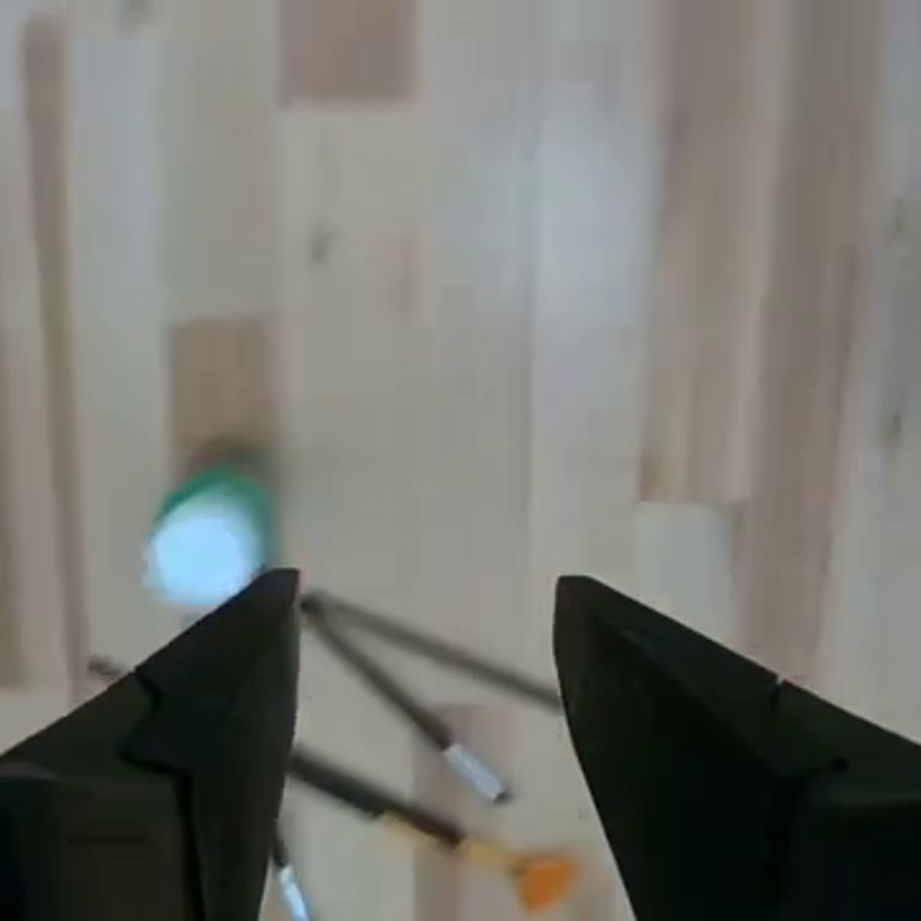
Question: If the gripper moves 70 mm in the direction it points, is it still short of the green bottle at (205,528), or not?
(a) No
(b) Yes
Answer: (b) Yes

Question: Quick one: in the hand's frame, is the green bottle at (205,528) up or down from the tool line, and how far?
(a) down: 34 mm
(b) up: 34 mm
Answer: (a) down: 34 mm

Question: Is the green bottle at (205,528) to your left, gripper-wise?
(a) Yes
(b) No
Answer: (a) Yes

